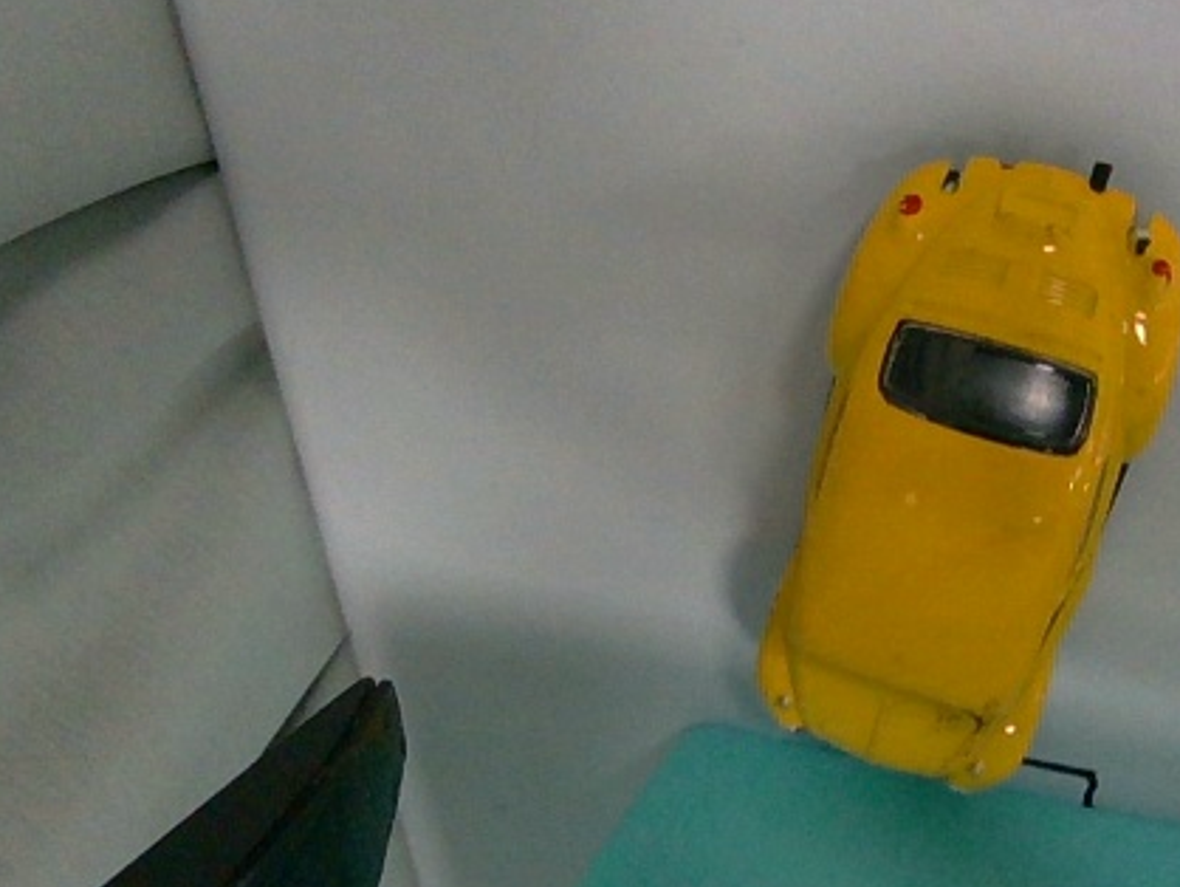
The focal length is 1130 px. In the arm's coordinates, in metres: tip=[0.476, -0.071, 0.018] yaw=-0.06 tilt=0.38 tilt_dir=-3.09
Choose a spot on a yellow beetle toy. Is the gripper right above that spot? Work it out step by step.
Yellow beetle toy: pixel (978, 478)
Where the gripper would land: (952, 428)
Gap right in the image ≈ 0.004 m
Gap up in the image ≈ -0.006 m
Image right, in the arm's axes = (cos(yaw), sin(yaw)) = (cos(-0.06), sin(-0.06)) = (0.998, -0.060)
Image up, in the arm's axes = (-sin(yaw), cos(yaw)) = (0.060, 0.998)
Move = gap right × image right + gap up × image up = 0.004 × (0.998, -0.060) + (-0.006) × (0.060, 0.998) = (0.004, -0.006) m
Goal = tip + move = (0.476, -0.071) + (0.004, -0.006) = (0.480, -0.077) m
Length of the move = √(0.004² + (-0.006)²) = 0.007 m
Lined up (within 0.02 m)? 0.007 < 0.02, so yes
